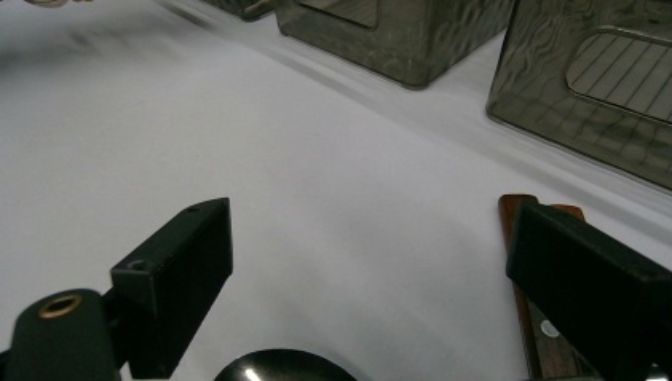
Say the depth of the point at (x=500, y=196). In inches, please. 6.2
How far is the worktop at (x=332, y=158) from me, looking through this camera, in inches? 7.4
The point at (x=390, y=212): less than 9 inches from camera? yes
